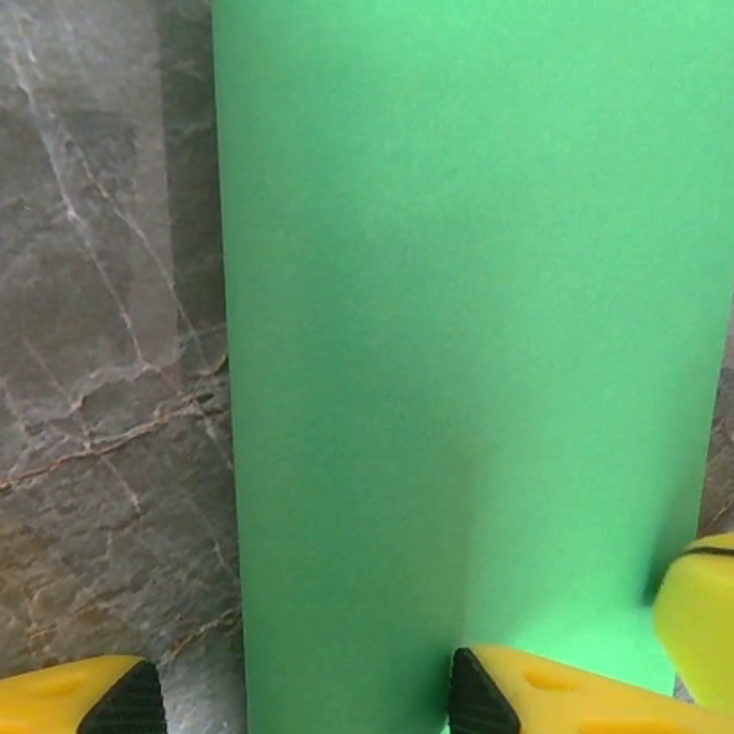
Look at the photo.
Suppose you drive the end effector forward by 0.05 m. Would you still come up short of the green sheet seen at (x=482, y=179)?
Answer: no
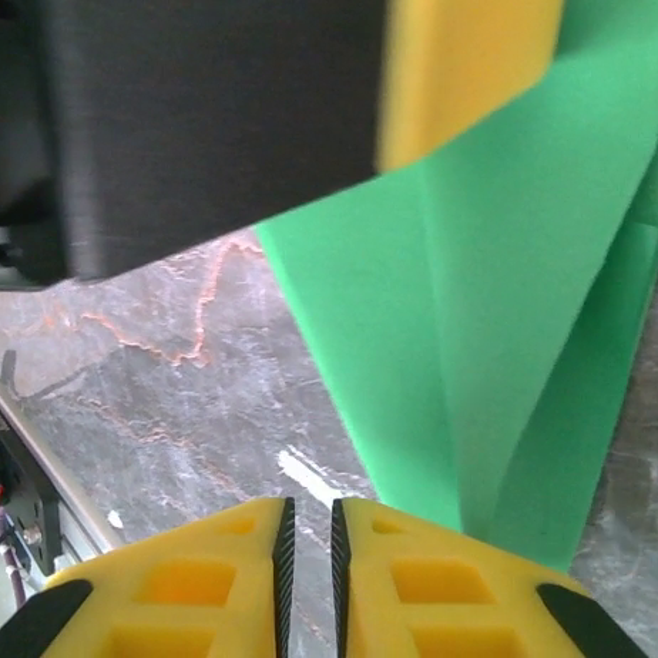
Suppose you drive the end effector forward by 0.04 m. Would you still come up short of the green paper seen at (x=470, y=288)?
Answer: no
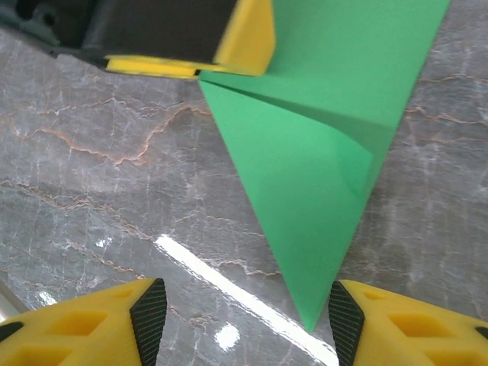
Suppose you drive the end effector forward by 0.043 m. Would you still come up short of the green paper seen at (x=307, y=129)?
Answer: yes
